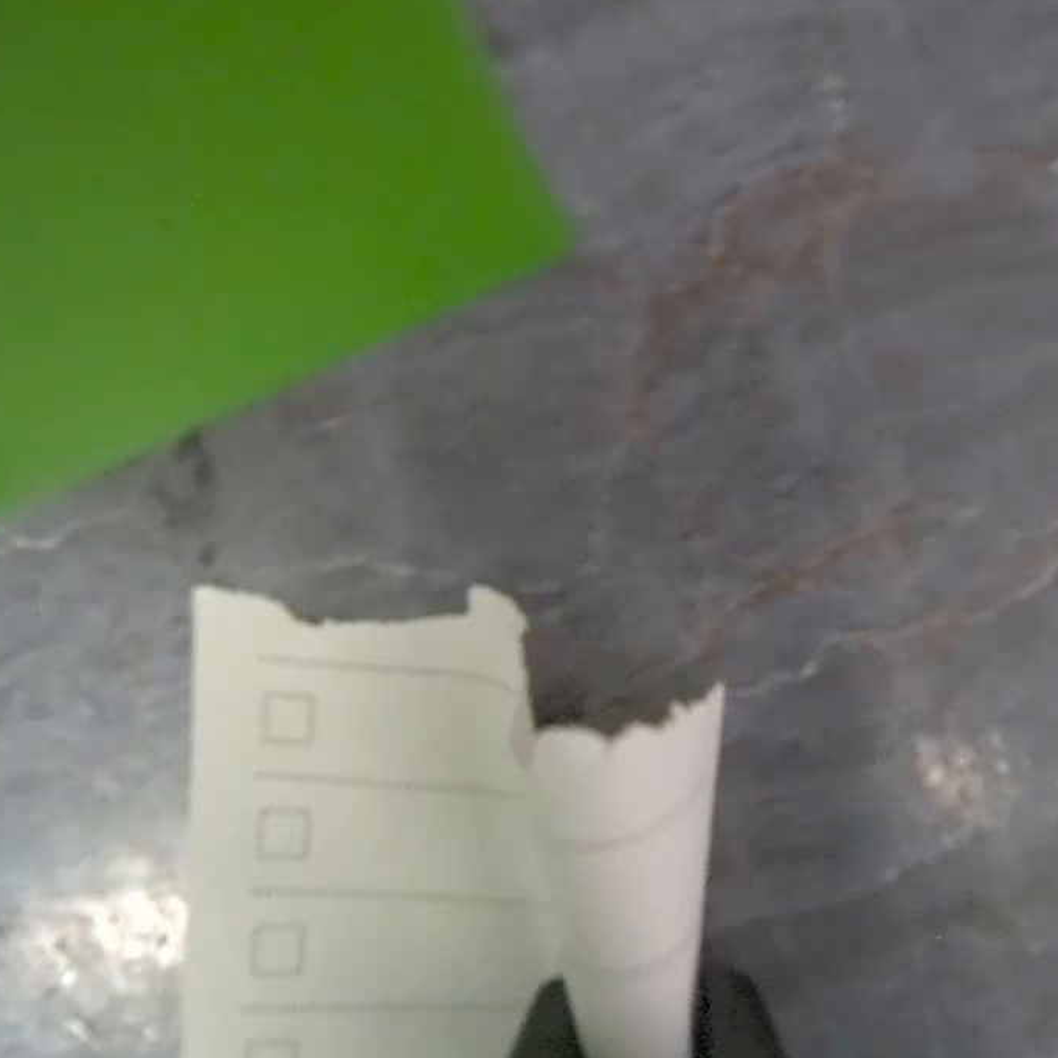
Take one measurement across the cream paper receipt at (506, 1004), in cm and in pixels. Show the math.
Actual size ≈ 4.6 cm
Edges: (183, 995), (690, 1010)
Apparent size = √((690 - 183)² + (1010 - 995)²) = 507 px
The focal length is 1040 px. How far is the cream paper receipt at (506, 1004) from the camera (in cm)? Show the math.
Depth = focal length · actual size / apparent size = 1040 · 4.6 / 507 = 9.4 cm
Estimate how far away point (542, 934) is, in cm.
9.3
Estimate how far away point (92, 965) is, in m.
0.094
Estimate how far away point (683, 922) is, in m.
0.088
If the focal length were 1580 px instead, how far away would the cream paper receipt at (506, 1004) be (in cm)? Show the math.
Depth = focal length · actual size / apparent size = 1580 · 4.6 / 507 = 14.3 cm
